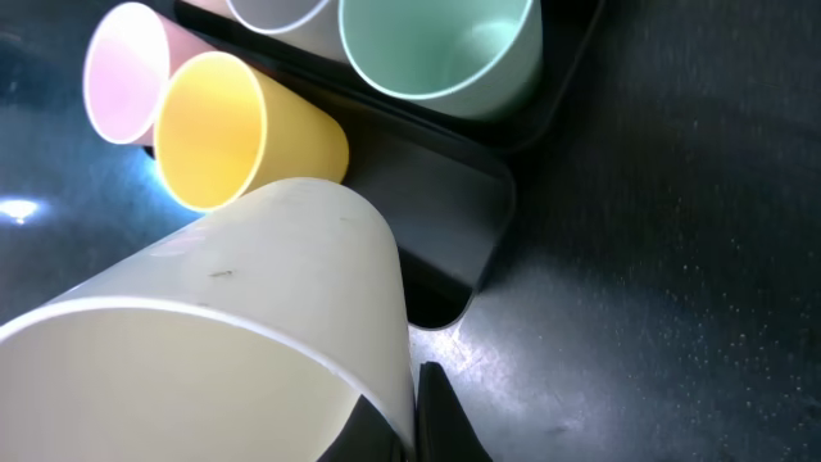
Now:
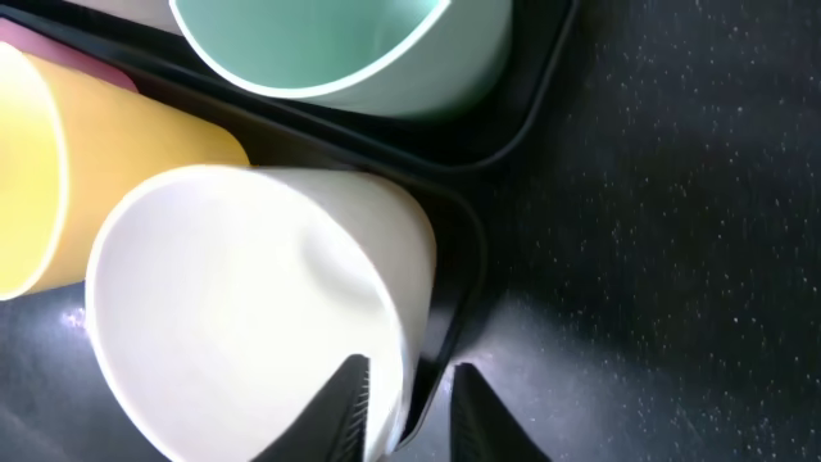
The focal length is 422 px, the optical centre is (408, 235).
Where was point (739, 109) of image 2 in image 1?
[693, 124]
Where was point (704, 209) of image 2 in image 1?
[668, 191]
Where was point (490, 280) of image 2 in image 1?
[517, 235]
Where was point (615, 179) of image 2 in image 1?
[607, 168]
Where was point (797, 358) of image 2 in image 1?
[724, 294]
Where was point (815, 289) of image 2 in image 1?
[737, 247]
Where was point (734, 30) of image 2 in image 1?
[692, 71]
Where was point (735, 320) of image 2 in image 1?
[685, 267]
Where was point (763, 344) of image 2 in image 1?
[703, 284]
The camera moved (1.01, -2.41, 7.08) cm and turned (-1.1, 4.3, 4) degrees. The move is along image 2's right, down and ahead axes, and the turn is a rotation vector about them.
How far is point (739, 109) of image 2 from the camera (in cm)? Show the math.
Match in image 1: (693, 124)
Lens distortion: small
Without the rotation = (693, 124) rotated by (1.1, -4.3, -4) degrees = (642, 103)
Shift in x = 642 - 739 = -97 px
Pixels from centre = 642 - 408 = 234 px
Depth = (focal length * move right - pixels from centre * move ahead) / shift = (422 * 1.01 - 234 * 7.08) / (-97) = (426.22 - 1656.72) / (-97) = -1230.5 / (-97) = 12.7 cm
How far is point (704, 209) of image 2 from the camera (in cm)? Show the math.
Match in image 1: (668, 191)
Lens distortion: small
Without the rotation = (668, 191) rotated by (1.1, -4.3, -4) degrees = (623, 169)
Shift in x = 623 - 704 = -81 px
Pixels from centre = 623 - 408 = 215 px
Depth = (focal length * move right - pixels from centre * move ahead) / shift = (422 * 1.01 - 215 * 7.08) / (-81) = (426.22 - 1522.2) / (-81) = -1095.98 / (-81) = 13.5 cm
